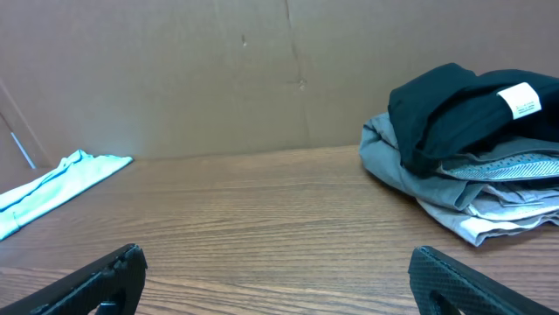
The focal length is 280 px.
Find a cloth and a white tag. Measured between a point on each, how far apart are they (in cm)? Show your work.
Cloth: at (31, 199), depth ≈ 63.2 cm
White tag: at (521, 96), depth ≈ 28.3 cm
Offset in the image plane ≈ 81.4 cm
Depth offset = 63.2 - 28.3 = 34.9 cm
Straight-line distance = sqrt(offset in the image plane^2 + depth offset^2) = sqrt(81.4^2 + 34.9^2) = 88.6 cm
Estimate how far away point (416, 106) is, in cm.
36.0
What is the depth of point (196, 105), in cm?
66.7
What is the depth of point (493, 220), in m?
0.310
